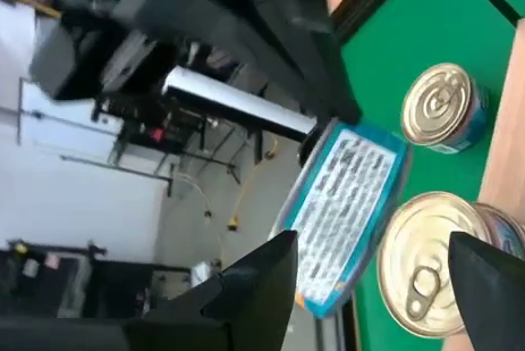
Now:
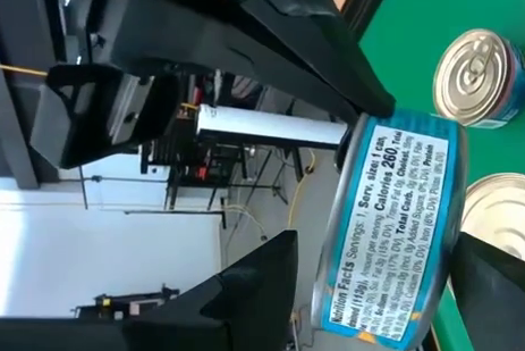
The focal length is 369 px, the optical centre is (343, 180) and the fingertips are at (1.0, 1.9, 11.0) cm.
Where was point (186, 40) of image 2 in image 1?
[203, 22]
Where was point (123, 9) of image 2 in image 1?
out of view
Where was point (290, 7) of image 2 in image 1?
[296, 19]
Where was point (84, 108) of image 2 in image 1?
[86, 52]
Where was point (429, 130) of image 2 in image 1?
[384, 142]
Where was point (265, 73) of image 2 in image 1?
[266, 69]
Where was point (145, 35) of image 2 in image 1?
[168, 9]
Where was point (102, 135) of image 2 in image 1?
[95, 81]
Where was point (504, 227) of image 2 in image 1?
[434, 237]
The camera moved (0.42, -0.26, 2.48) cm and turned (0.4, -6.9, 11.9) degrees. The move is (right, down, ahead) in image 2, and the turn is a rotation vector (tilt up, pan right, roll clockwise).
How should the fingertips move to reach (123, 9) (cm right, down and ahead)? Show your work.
Match in image 1: out of view, so can't triangulate
Depth by eye ≈ 9.7 cm
Right of the camera = (x − centre x) × depth ÷ focal length = (123 − 343) × 9.7 ÷ 369 = -5.8 cm
Down from the camera = (y − centre y) × depth ÷ focal length = (9 − 180) × 9.7 ÷ 369 = -4.5 cm
Offset = (right, down, depth) − fingertips = (-5.8, -4.5, 9.7) − (1.0, 1.9, 11.0) = (-6.8, -6.4, -1.3) cm
Between the fingers? no
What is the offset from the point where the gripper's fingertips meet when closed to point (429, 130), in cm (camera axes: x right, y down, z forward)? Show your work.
Match in image 1: (384, 142)
Lens distortion: small
Corrected for the turn = (384, 142) rotated by (-0.4, 6.9, -11.9) degrees = (421, 131)
Shift in x = 421 − 429 = -8 px, too small to triangulate
Depth by eye ≈ 9.2 cm
Right of the camera = (x − centre x) × depth ÷ focal length = (429 − 343) × 9.2 ÷ 369 = 2.1 cm
Down from the camera = (y − centre y) × depth ÷ focal length = (130 − 180) × 9.2 ÷ 369 = -1.2 cm
Offset = (right, down, depth) − fingertips = (2.1, -1.2, 9.2) − (1.0, 1.9, 11.0) = (1.1, -3.1, -1.8) cm
Between the fingers? no
